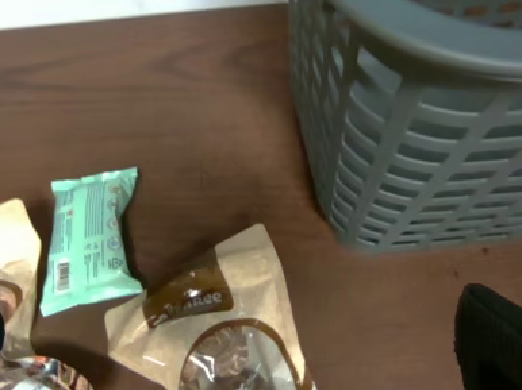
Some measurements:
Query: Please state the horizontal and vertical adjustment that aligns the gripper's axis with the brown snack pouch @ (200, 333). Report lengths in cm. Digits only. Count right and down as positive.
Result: (-0.5, 17.9)
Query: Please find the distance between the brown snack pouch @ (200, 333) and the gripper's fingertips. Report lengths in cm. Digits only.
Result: 23.9
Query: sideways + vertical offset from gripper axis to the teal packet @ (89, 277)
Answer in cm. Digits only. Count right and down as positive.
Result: (-9.8, 17.3)
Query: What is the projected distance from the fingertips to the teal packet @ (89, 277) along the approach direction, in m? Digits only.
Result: 0.212
